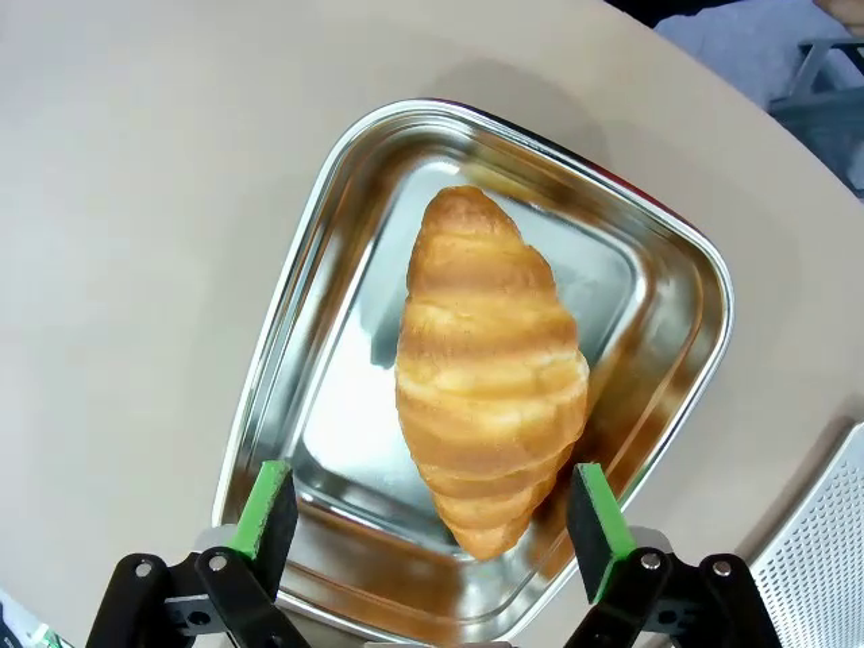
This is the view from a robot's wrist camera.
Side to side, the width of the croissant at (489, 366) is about six centimetres.
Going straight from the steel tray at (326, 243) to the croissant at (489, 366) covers six centimetres.
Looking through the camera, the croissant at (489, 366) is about fifteen centimetres away.
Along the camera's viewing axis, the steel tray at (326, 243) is fourteen centimetres out.
